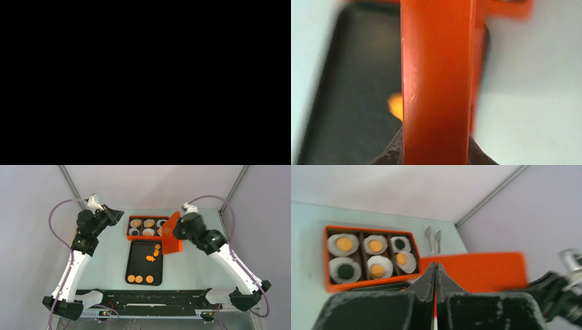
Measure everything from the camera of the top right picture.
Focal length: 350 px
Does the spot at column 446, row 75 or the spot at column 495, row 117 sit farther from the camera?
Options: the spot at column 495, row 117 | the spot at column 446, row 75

the spot at column 495, row 117

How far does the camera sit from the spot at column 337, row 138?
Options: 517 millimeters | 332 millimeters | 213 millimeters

517 millimeters

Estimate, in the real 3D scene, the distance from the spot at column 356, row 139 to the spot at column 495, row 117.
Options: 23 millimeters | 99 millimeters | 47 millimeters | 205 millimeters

205 millimeters

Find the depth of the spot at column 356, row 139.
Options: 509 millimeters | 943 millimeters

509 millimeters

